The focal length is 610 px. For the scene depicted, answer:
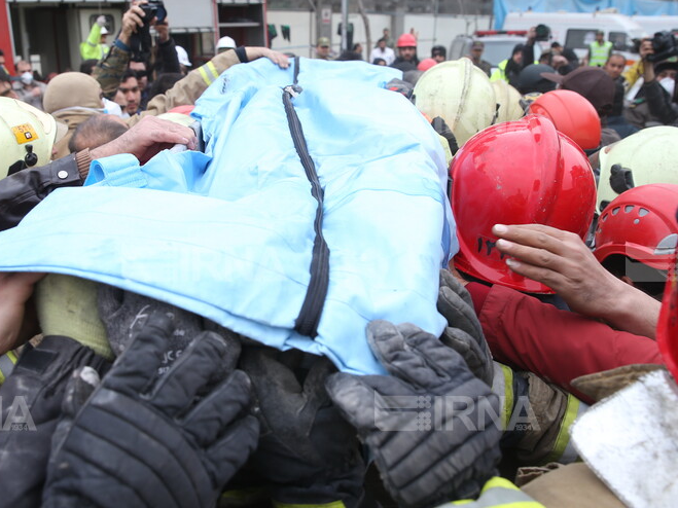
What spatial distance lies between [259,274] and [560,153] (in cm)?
129

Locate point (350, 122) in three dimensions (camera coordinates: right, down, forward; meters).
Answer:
(0.04, -0.45, 2.11)

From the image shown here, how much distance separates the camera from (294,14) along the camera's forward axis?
2430 centimetres

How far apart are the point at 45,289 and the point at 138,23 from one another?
13.5 ft

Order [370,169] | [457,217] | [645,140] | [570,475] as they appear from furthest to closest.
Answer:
[645,140], [457,217], [370,169], [570,475]

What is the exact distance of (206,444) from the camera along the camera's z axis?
1183 mm

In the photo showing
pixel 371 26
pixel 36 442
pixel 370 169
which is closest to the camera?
pixel 36 442

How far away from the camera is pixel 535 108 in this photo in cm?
402

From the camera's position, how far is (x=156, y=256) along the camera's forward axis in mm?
1301

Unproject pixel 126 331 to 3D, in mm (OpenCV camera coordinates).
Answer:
(-465, 170, 1307)

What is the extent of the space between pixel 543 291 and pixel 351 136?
841 millimetres

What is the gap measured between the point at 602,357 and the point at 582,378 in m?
0.17

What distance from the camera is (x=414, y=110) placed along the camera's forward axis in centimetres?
225

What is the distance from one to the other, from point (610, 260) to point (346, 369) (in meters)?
1.61

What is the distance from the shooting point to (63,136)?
3.56 meters

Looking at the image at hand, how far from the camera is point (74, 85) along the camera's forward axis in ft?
14.4

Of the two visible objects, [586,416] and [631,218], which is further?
[631,218]

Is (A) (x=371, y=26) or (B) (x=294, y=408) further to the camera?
(A) (x=371, y=26)

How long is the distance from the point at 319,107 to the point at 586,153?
240 centimetres

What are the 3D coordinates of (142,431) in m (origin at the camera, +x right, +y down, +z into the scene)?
(-0.35, 0.32, 1.08)

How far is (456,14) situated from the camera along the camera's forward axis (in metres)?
27.8

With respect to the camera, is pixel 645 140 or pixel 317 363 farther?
pixel 645 140

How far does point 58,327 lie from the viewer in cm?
137
